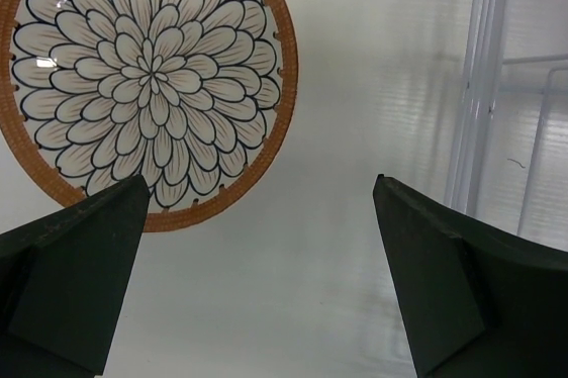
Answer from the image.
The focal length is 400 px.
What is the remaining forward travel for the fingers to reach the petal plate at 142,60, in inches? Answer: around 5.0 in
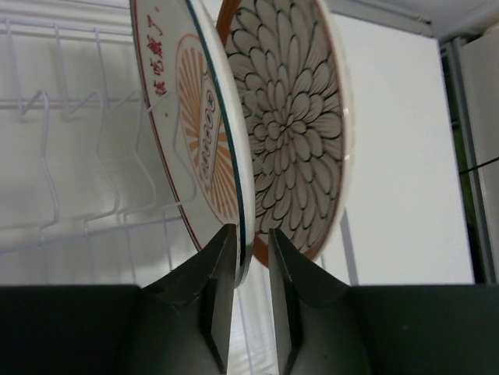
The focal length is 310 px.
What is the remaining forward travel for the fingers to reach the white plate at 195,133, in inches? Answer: around 3.1 in
